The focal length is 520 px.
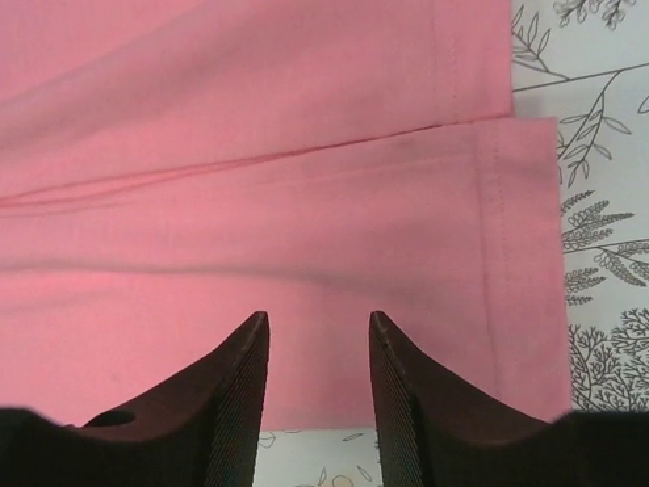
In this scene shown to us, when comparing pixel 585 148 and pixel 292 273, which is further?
pixel 292 273

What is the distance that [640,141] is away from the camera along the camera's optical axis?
154mm

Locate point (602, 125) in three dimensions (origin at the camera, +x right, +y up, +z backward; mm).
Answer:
(84, 36, -156)

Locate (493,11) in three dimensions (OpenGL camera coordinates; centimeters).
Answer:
(5.1, 7.0, -15.6)

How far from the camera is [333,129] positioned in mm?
177

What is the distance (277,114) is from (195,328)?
0.093m

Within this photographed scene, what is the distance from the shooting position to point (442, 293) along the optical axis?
7.09 inches

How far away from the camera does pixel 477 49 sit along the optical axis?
159mm

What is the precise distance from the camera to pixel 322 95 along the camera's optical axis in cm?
17.4

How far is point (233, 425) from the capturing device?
0.088m

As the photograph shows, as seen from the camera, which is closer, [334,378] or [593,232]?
[593,232]

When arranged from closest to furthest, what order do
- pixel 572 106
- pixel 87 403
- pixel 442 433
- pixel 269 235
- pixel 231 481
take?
pixel 442 433, pixel 231 481, pixel 572 106, pixel 269 235, pixel 87 403

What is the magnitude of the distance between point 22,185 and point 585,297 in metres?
0.222

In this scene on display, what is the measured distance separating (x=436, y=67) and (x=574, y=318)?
9.4cm

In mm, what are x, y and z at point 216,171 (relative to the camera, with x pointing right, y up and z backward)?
(-40, 27, -192)

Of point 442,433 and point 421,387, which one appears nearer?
point 442,433

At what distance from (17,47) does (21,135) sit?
0.112 feet

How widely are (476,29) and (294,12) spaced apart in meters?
0.058

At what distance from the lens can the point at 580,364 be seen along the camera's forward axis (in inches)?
6.83

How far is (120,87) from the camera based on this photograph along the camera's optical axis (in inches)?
7.64

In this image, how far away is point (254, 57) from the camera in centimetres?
17.8

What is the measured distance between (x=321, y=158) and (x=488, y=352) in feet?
0.294

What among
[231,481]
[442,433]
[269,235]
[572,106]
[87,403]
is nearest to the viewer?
[442,433]
